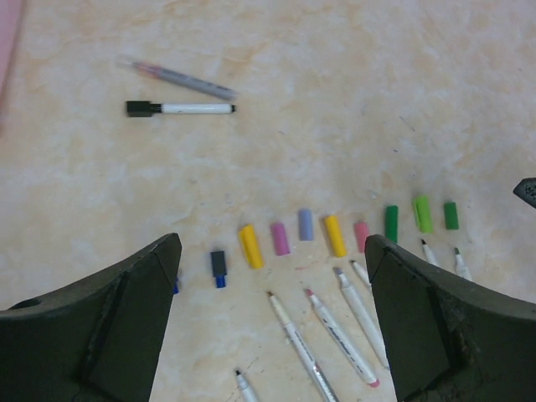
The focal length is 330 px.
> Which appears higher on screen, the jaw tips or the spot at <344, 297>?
the jaw tips
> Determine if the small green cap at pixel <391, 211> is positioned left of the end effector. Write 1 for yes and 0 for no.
0
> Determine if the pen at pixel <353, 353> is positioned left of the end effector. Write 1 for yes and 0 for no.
0
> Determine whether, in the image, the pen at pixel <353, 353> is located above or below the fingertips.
below
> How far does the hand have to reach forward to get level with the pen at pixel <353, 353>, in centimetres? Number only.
0.7
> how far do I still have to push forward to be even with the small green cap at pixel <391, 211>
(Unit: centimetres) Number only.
13.2
